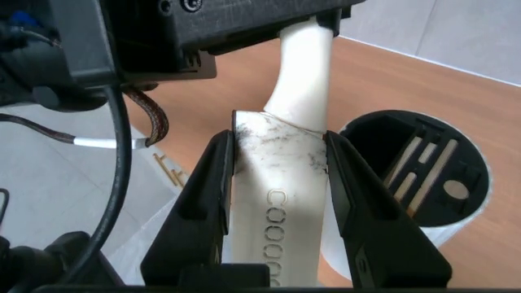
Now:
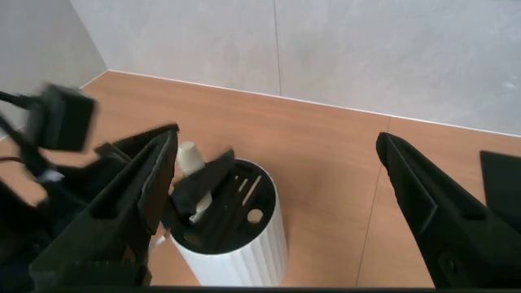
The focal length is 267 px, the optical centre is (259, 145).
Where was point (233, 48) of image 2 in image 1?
out of view
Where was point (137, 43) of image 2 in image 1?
out of view
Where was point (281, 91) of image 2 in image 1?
[417, 48]
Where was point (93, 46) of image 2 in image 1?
out of view
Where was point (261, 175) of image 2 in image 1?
[457, 139]
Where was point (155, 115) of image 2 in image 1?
[262, 56]
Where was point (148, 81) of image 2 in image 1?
hidden
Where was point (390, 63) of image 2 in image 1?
out of view
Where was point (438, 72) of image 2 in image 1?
out of view
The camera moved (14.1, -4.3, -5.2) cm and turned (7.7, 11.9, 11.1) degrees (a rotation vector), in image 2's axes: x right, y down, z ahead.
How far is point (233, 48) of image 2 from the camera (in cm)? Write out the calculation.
Same point in image 1: out of view, so can't triangulate
Depth by eye ≈ 78.4 cm
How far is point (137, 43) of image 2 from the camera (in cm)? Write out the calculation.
Same point in image 1: out of view, so can't triangulate
Depth by eye ≈ 93.6 cm
